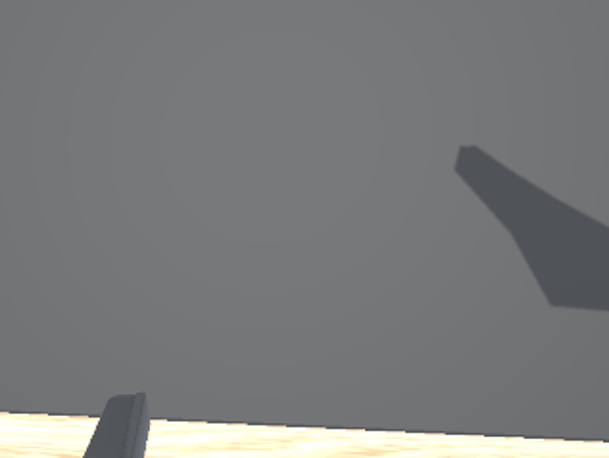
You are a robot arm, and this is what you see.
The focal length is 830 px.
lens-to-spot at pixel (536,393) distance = 250 mm.
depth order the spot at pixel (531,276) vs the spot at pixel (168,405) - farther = The spot at pixel (168,405).
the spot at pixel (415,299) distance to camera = 252 mm.
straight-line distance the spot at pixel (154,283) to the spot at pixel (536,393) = 125 mm.
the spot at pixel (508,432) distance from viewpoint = 255 mm.
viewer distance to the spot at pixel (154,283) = 272 mm.
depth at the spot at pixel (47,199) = 275 mm.
